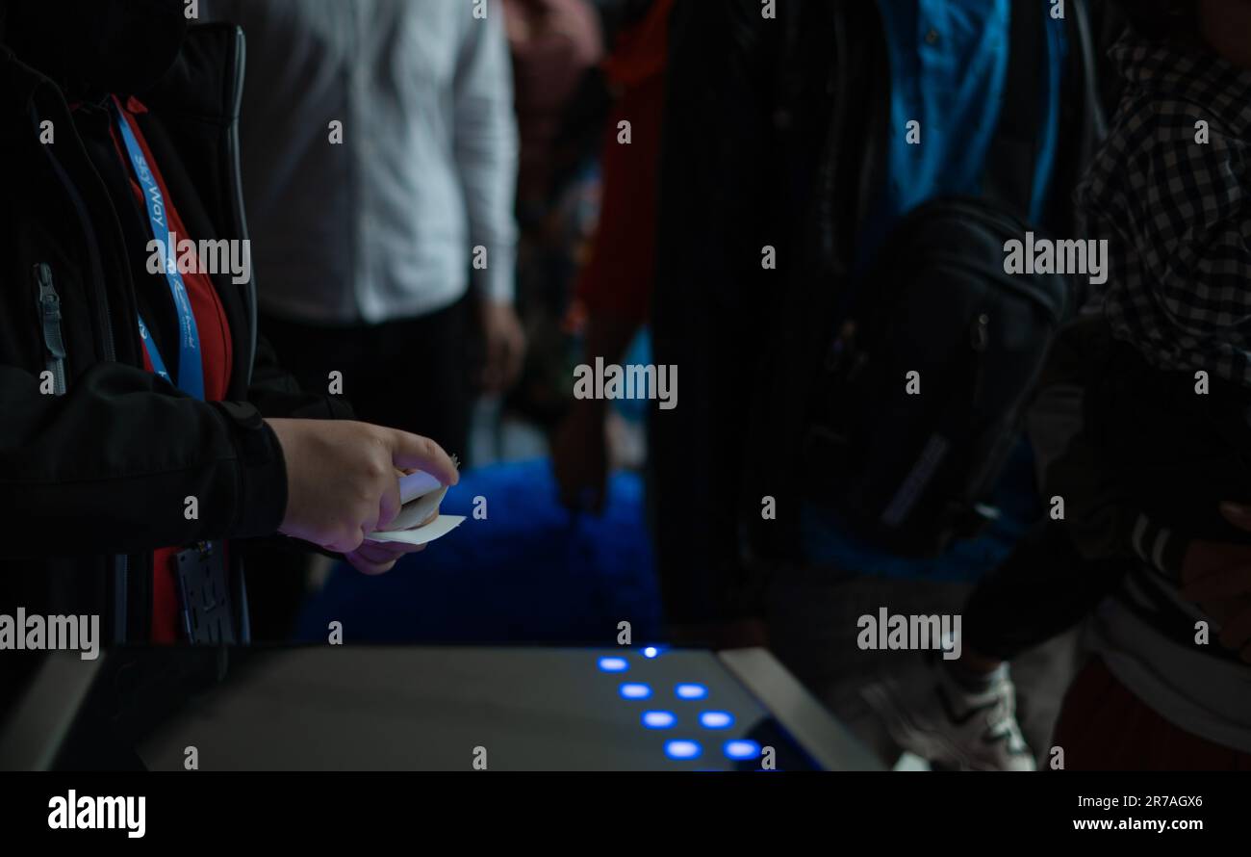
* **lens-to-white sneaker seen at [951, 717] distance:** 2.14 metres
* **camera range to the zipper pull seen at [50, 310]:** 1.57 metres
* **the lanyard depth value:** 1.69 metres
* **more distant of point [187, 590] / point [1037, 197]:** point [1037, 197]
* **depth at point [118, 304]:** 1.62 metres
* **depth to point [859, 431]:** 2.28 metres
